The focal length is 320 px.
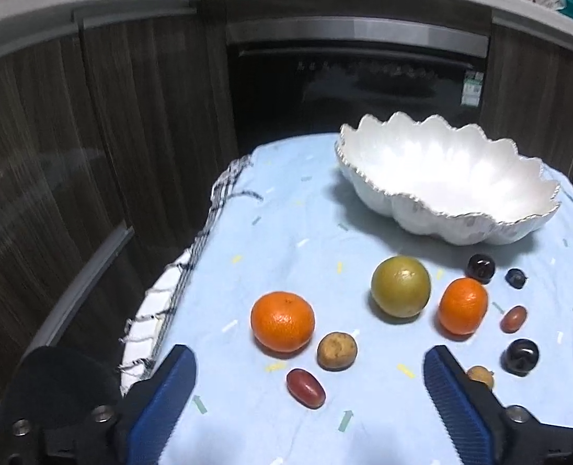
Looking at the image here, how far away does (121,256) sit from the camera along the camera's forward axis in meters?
0.46

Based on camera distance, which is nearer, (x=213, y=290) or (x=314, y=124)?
(x=213, y=290)

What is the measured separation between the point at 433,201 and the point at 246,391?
29.6 cm

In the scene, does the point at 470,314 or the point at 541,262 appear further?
the point at 541,262

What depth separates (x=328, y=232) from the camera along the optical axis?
1.068ft

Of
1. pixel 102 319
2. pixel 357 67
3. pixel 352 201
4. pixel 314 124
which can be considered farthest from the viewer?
pixel 314 124

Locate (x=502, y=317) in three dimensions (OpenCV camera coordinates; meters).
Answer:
(0.180, 0.068, 0.218)

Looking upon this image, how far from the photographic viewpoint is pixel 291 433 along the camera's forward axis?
166 mm

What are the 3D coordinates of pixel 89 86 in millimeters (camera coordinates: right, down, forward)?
(-267, -202, 343)

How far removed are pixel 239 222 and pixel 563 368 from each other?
1.120 feet

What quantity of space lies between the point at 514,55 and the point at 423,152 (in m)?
0.40

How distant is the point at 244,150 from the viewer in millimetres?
799

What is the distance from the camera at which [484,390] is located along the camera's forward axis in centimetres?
6.8

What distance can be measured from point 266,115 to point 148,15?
376 millimetres

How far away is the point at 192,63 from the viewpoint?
593 mm

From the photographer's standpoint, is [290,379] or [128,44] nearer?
[290,379]

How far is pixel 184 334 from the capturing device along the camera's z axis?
0.23 metres

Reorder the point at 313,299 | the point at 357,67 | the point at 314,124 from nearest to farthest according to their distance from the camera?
the point at 313,299
the point at 357,67
the point at 314,124

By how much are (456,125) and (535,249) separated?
45.3cm

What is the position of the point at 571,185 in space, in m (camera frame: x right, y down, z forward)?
(0.480, -0.095, 0.384)

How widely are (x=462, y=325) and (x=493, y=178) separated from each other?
0.28m

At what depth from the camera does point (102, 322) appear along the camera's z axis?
41.4 centimetres

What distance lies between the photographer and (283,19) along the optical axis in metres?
0.58
